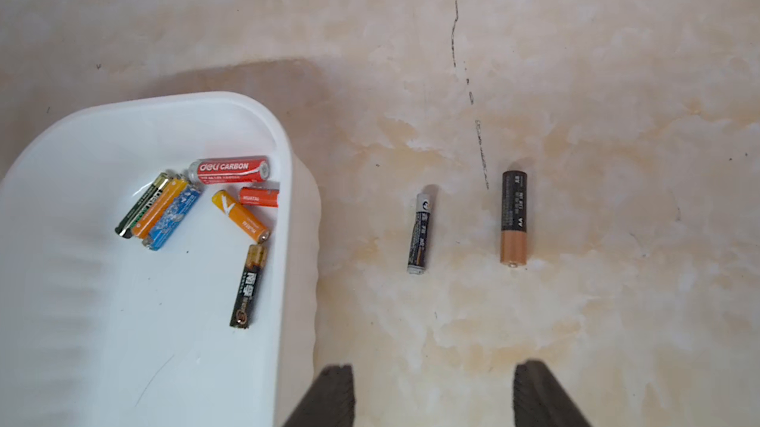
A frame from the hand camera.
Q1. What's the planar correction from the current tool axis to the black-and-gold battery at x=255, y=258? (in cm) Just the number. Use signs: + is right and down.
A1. [-10.4, 6.3]

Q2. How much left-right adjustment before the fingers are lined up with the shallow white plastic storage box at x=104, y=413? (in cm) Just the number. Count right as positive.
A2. -18.4

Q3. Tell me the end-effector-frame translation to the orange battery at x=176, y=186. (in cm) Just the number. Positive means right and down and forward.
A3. [-16.4, 3.6, 16.1]

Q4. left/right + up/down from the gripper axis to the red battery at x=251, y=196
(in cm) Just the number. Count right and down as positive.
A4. [-11.1, 3.7]

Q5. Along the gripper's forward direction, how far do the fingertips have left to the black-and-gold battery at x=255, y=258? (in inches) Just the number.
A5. 5.0

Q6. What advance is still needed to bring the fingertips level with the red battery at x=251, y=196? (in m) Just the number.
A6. 0.151

